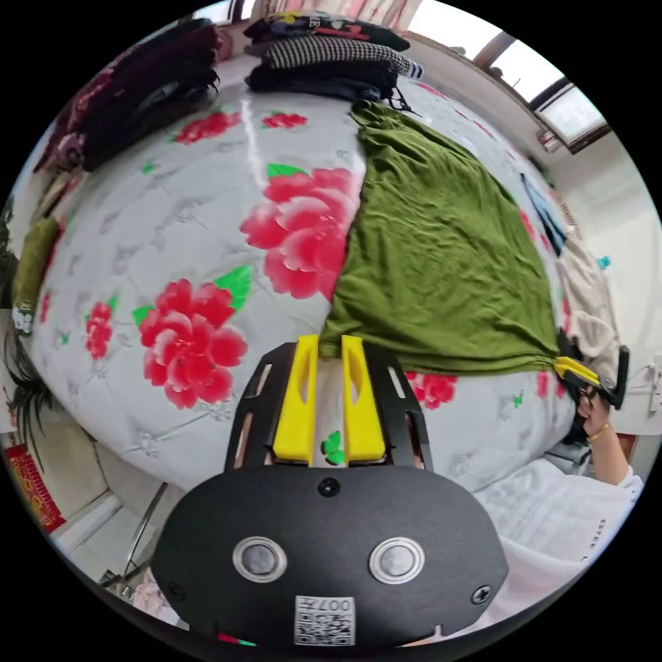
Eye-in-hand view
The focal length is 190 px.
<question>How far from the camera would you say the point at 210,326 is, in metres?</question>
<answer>About 0.199 metres.</answer>
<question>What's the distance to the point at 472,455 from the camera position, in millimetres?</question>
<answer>About 230 millimetres.</answer>
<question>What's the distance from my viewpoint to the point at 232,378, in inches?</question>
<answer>About 7.8 inches.</answer>
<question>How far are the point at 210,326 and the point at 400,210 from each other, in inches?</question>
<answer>About 12.2 inches.</answer>
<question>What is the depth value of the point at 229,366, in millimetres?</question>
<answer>About 199 millimetres.</answer>
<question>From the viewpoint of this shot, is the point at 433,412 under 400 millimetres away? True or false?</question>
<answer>True.</answer>
